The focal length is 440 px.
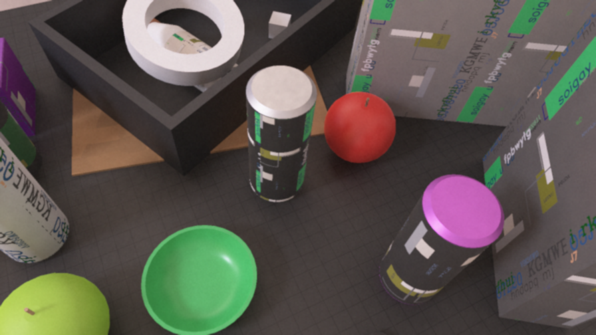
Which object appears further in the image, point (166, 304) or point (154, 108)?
point (154, 108)

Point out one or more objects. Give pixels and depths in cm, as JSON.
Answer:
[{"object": "can", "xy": [440, 238], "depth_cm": 27.6}, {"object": "cube", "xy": [278, 23], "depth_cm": 52.8}]

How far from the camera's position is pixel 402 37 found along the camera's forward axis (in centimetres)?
40.3

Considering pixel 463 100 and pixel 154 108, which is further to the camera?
pixel 463 100

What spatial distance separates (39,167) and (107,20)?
0.588 ft

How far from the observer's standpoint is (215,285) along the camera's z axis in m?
0.37

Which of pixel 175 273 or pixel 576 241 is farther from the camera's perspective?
pixel 175 273

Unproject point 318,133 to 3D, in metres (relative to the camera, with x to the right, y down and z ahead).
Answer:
(0.022, -0.037, 0.471)

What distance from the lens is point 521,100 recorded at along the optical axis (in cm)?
46.1

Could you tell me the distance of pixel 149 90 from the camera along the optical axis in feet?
1.60

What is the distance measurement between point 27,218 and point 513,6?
1.383ft

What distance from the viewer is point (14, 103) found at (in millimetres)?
412

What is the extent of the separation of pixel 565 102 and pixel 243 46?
0.35m

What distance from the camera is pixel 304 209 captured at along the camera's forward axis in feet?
1.39

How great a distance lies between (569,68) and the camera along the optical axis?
333 mm

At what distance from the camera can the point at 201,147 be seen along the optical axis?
1.411ft

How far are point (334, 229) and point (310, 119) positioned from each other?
125 millimetres

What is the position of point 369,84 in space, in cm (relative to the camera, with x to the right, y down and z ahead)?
(7.4, -8.6, 45.5)
